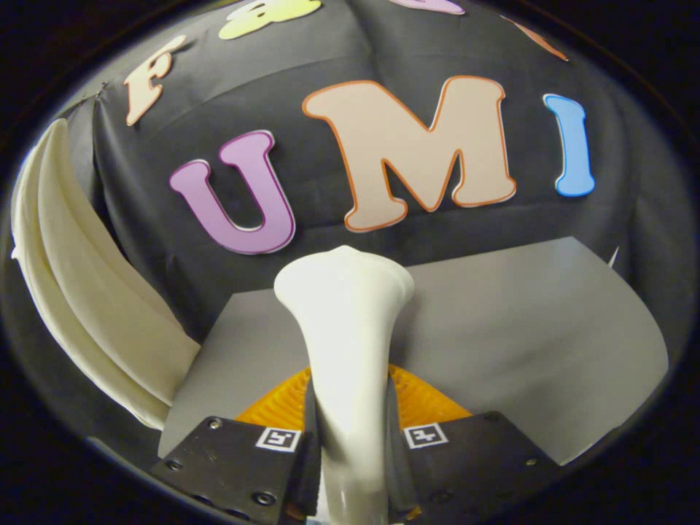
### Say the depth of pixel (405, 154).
32.2 cm

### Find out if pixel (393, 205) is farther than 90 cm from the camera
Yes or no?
no

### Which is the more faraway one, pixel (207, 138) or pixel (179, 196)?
pixel (179, 196)

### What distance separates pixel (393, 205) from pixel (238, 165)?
29.4 cm

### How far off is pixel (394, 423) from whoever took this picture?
7.3 cm

